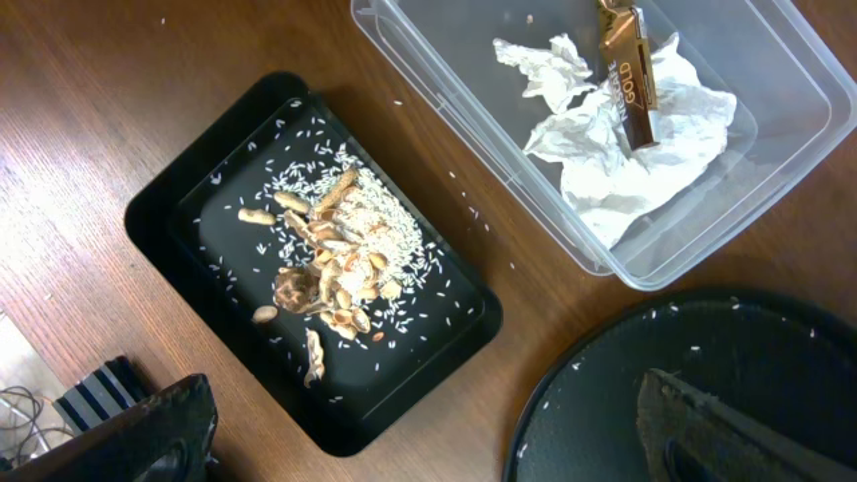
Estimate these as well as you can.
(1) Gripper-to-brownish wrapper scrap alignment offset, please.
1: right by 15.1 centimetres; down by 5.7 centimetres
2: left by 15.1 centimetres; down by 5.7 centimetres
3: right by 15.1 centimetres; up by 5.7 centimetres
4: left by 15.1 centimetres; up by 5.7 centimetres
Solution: 3: right by 15.1 centimetres; up by 5.7 centimetres
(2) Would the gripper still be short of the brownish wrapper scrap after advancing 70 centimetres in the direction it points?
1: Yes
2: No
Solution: 2: No
